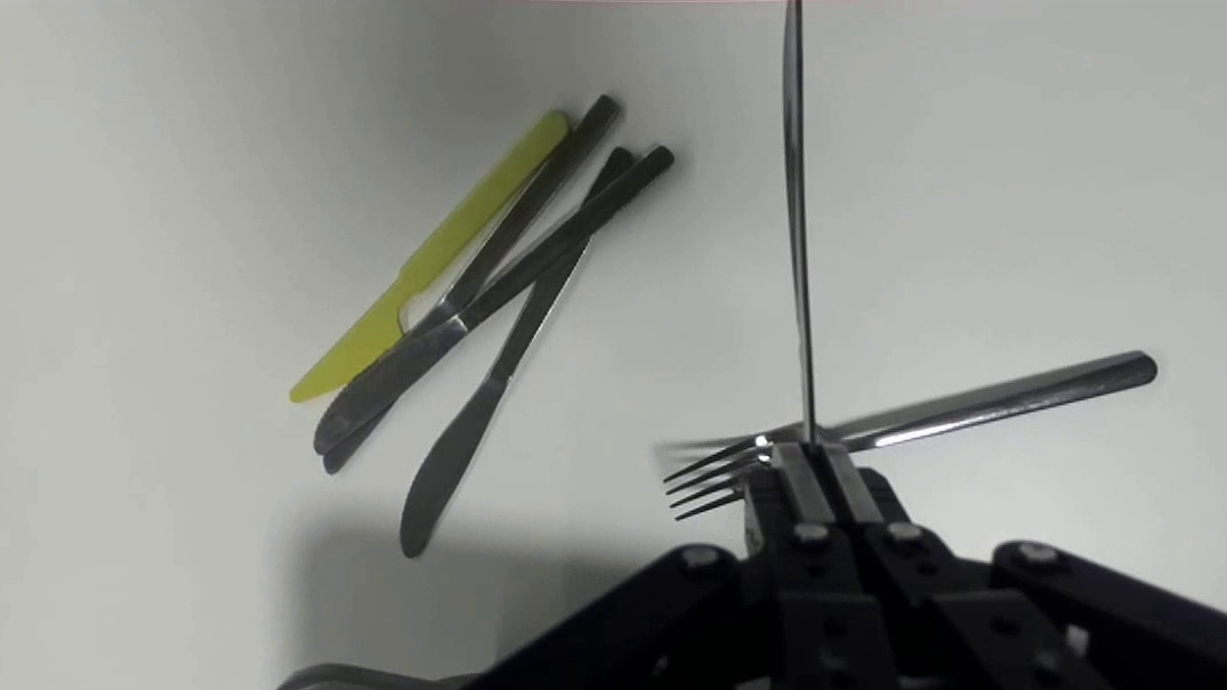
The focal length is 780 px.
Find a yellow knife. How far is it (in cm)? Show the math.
Position in the image: (374, 332)
Edge pixels: (316, 396), (566, 118)
Size in the image = √((566 - 316)² + (396 - 118)²) = 374 px
True size ≈ 17.3 cm
Depth = focal length × true size / size in the image = 780 × 17.3 / 374 = 36.1 cm
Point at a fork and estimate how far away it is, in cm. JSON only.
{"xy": [1120, 372], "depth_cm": 31.8}
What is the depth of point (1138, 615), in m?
0.106
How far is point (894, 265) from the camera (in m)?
0.324
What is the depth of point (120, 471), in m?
0.388
